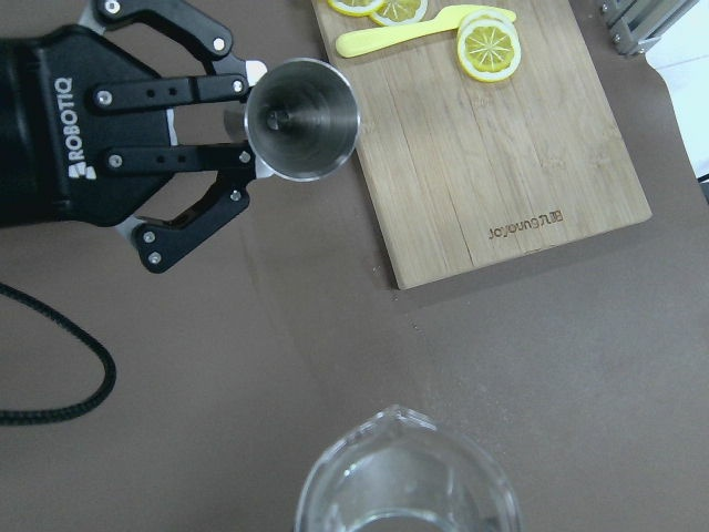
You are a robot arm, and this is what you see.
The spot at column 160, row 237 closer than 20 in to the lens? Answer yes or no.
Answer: yes
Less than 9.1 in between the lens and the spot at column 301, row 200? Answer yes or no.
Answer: no
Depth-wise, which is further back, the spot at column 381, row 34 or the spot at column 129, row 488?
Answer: the spot at column 381, row 34
